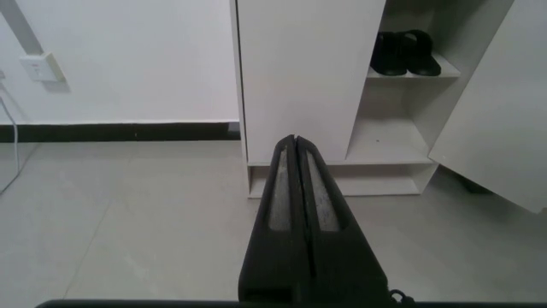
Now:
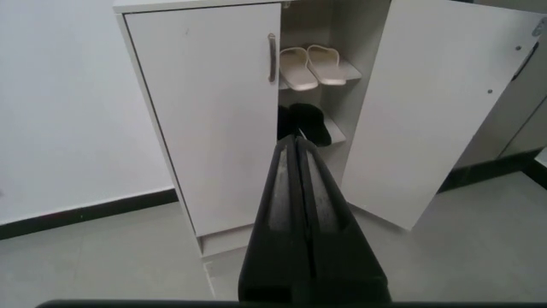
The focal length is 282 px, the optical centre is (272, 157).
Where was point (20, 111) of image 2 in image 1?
out of view
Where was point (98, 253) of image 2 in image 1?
[143, 173]
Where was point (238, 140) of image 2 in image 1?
[331, 19]
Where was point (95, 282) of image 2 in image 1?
[134, 198]
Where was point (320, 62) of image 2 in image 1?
out of view
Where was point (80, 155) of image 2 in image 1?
[145, 58]
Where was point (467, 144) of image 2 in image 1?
out of view
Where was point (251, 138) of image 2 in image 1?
[348, 20]
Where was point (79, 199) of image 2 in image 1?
[136, 114]
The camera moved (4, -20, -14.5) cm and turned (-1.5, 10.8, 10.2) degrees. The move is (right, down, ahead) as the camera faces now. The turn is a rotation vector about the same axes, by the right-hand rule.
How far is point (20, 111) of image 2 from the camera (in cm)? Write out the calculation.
Match in image 1: out of view, so can't triangulate
Depth by eye: about 68.1 cm
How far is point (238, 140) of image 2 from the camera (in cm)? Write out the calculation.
Match in image 1: (331, 19)
Lens distortion: small
Corrected for the turn = (331, 19) rotated by (1.5, -10.8, -10.2) degrees = (252, 8)
Parallax in y = 8 - 140 = -132 px
Pixels from centre = 8 - 157 = -149 px
Depth = (focal length * move down - pixels from centre * move ahead) / parallax = (282 * (-20) - (-149) * (-14.5)) / (-132) = (-5640 - 2160.5) / (-132) = -7800.5 / (-132) = 59.1 cm
